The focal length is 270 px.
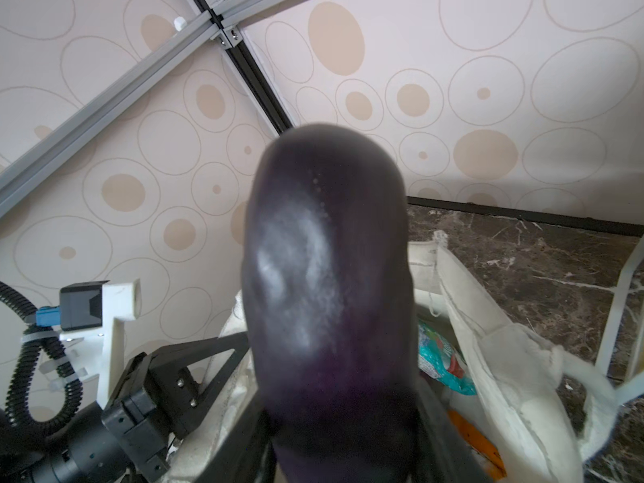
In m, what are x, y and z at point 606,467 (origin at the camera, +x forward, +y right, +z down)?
(0.275, 0.320, 0.237)

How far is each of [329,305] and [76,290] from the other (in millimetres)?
244

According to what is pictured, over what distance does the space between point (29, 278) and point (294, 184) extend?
21.14 inches

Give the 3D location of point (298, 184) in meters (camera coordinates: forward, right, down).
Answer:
(0.063, -0.005, -0.012)

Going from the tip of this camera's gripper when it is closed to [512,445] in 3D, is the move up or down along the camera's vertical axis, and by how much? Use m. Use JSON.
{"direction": "down", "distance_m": 0.071}

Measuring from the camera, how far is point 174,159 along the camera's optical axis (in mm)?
525

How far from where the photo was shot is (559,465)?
0.14 meters

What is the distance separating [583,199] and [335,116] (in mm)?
478

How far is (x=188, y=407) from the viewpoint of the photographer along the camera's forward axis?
24.5cm

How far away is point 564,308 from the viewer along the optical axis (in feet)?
1.20

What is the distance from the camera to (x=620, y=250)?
36.8 centimetres

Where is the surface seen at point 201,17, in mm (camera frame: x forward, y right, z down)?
(486, -208, -366)

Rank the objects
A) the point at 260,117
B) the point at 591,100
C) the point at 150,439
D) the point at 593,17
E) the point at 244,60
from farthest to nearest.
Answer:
the point at 260,117 → the point at 244,60 → the point at 591,100 → the point at 593,17 → the point at 150,439

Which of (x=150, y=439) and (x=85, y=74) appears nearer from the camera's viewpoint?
(x=150, y=439)

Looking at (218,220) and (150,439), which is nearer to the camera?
(150,439)

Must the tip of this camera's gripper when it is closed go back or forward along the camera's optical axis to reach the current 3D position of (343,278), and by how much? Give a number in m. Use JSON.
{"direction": "back", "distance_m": 0.032}

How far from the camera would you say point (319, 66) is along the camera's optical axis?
0.50 meters

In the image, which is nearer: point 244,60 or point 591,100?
point 591,100

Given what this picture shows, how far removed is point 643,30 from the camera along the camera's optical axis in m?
0.25

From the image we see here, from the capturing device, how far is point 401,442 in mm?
75

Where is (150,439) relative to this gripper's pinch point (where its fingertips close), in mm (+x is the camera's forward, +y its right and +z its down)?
(117, -132, 87)

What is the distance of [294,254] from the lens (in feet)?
0.21

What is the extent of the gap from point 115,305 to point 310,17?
0.46m

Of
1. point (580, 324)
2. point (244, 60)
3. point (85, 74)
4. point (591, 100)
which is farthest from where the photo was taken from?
point (244, 60)

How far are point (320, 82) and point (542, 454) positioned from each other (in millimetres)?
575

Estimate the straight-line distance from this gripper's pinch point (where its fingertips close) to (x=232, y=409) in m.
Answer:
0.22

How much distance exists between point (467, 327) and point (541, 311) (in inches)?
12.06
